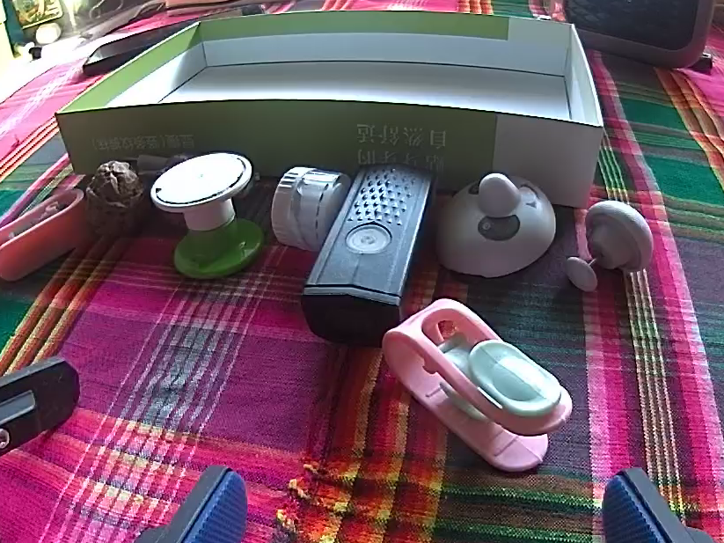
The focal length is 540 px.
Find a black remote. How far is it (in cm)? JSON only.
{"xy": [353, 293], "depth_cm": 13.5}
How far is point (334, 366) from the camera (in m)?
0.146
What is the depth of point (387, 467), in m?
0.124
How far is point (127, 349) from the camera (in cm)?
15.0
